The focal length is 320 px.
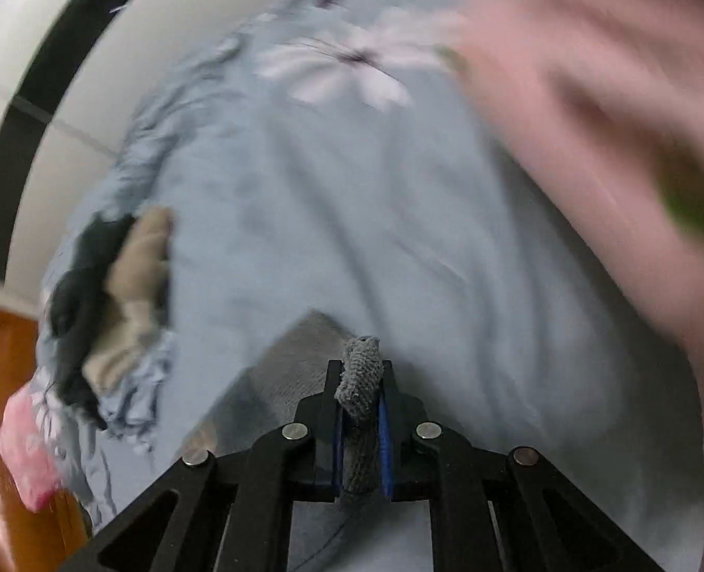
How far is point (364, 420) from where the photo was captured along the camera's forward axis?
10.0cm

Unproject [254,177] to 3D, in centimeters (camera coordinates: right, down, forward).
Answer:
(-6.5, -7.2, 19.8)

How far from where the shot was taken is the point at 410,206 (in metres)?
0.147

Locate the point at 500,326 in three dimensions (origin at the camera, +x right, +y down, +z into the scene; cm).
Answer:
(5.7, 1.5, 11.3)

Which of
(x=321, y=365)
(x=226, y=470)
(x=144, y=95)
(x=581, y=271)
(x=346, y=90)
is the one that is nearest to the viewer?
(x=226, y=470)

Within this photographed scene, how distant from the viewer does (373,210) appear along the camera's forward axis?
0.157 m

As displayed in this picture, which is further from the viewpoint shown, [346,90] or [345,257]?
[346,90]

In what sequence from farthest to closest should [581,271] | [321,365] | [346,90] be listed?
1. [346,90]
2. [321,365]
3. [581,271]

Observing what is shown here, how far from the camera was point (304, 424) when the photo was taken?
82 millimetres

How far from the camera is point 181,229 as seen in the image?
0.314 meters

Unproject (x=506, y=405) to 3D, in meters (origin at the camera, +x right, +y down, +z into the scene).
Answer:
(0.059, 0.046, 0.107)

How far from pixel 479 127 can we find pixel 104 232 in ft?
1.368

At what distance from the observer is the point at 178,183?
0.376 metres

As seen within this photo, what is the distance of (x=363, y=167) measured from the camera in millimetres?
168

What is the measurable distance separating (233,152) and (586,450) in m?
0.272

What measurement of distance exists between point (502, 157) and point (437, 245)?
5.2 centimetres

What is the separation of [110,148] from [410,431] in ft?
5.302

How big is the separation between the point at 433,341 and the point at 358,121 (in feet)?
0.463

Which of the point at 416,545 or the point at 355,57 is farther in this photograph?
the point at 355,57

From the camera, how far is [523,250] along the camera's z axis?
4.44 inches

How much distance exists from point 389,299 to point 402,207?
4.5 cm

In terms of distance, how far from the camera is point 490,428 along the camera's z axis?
0.107 meters

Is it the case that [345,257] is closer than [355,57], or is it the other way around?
[345,257]
